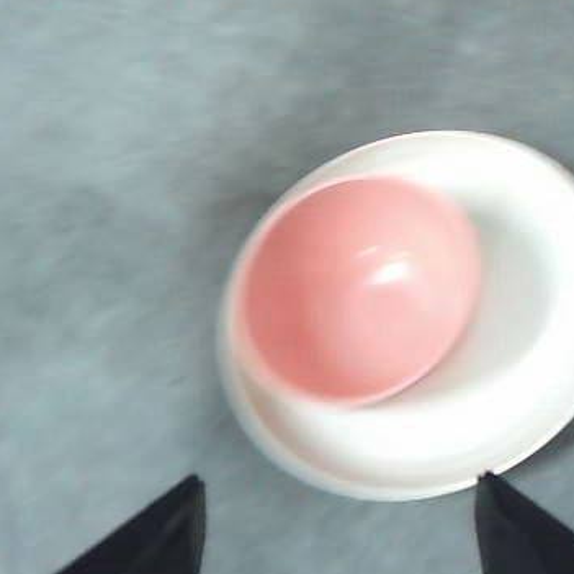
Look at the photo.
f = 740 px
Prompt: Lateral offset, tool tip to the white plate seen at <553, 326>? (Unit: cm) A rough figure will do. Format: JSON Positive means right.
Response: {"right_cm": 10}

Prompt: What's the forward offset of the white plate seen at <553, 326> from the fingertips along the tool axis? (Unit: cm) A rough figure will do. Format: JSON
Response: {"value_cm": 22}

